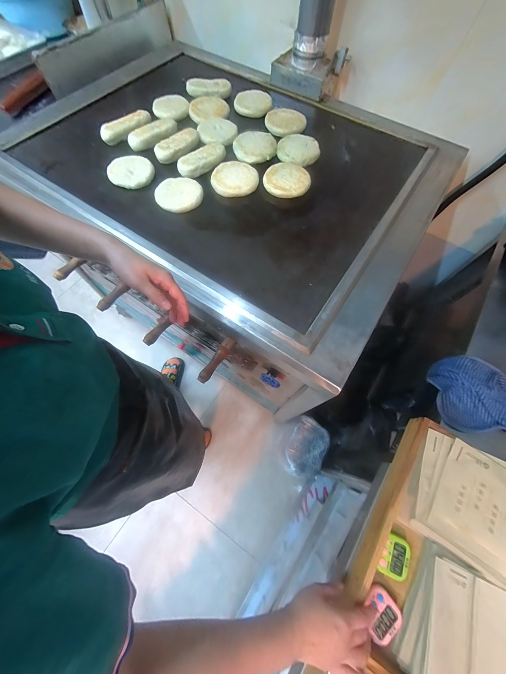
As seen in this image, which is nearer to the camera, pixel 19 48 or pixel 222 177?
pixel 222 177

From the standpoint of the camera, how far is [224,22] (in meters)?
1.008

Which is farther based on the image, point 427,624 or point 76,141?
point 76,141

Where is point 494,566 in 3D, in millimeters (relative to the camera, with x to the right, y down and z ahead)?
(417, 396, 424)

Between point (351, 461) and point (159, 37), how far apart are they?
191.3cm

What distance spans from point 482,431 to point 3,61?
2.152m

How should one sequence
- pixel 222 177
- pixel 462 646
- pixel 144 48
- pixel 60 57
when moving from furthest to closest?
pixel 144 48
pixel 60 57
pixel 222 177
pixel 462 646

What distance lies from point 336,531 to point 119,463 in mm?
644

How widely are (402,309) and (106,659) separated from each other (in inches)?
64.14

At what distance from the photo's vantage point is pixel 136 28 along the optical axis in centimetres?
101.0

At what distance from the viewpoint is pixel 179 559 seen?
3.669 ft

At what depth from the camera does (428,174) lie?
0.695 meters

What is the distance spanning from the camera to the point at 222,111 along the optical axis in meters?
0.793

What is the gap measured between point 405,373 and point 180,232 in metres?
1.091

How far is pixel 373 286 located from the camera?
0.548 meters

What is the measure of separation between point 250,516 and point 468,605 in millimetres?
896

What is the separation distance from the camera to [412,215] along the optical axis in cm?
64.0

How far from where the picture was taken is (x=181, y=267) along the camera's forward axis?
0.543m

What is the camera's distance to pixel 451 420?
0.569 m

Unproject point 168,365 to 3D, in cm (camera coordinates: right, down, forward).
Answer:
(-46.5, 15.9, 135.0)

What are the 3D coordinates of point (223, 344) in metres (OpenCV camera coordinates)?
(-0.086, 0.022, 0.711)

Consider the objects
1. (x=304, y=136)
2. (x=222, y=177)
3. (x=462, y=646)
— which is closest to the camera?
(x=462, y=646)

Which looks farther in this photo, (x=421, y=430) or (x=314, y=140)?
(x=314, y=140)
